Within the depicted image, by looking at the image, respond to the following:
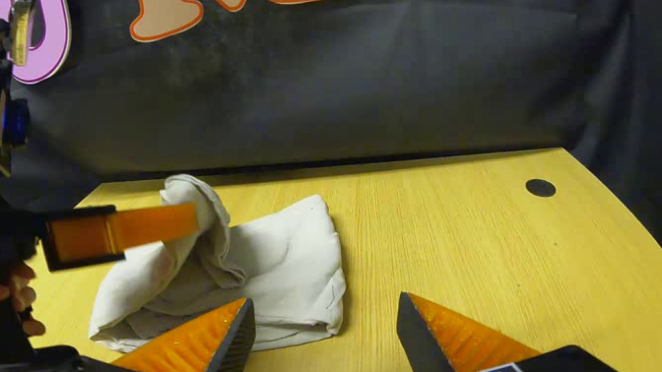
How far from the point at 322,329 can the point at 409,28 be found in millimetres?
481

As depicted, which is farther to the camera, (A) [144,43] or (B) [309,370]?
(A) [144,43]

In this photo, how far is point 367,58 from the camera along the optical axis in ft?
1.495

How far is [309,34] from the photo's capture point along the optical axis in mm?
433

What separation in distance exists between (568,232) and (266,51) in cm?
55.0

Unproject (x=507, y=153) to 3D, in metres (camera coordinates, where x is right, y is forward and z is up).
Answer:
(0.357, 0.560, 0.071)

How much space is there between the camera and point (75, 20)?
13.04 inches

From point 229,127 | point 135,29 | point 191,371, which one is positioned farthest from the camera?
point 229,127

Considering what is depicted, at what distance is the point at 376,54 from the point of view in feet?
1.481

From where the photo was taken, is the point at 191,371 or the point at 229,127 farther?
the point at 229,127

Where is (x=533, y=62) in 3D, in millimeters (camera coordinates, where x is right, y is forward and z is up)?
(356, 425, 237)

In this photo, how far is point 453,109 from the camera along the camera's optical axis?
1.634 ft

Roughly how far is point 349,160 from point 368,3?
1.119 feet

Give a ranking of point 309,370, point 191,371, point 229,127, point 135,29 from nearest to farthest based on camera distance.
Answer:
point 191,371
point 309,370
point 135,29
point 229,127

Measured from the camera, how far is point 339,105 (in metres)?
0.508

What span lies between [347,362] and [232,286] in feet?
0.518

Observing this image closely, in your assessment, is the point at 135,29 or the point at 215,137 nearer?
the point at 135,29

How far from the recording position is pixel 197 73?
459 millimetres

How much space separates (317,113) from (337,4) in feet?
0.689

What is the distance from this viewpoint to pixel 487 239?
386mm

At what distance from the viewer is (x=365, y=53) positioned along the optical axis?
0.451 meters

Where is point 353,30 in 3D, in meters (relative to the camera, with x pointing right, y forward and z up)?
(0.037, 0.430, 0.272)

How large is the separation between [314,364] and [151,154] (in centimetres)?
54.5
